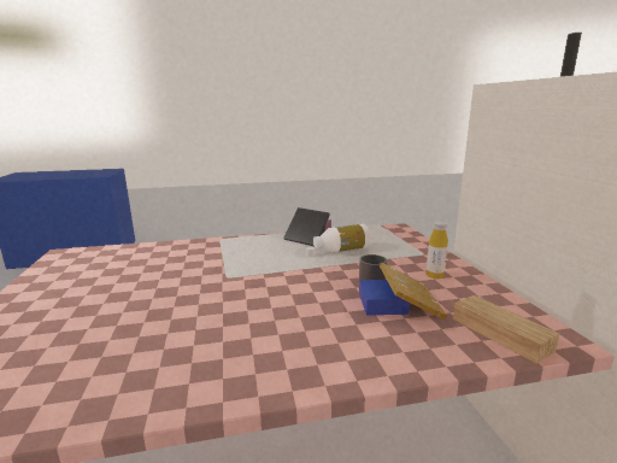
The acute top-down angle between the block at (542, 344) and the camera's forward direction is 31 deg.
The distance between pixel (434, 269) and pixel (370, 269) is 6.5 inches.
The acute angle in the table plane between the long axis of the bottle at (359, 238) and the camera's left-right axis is 21 deg.
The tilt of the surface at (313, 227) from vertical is 44 deg.
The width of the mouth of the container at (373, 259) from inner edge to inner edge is 2.2 inches.
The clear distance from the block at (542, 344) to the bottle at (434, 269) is 5.9 inches.
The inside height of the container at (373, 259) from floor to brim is 1.9 inches.
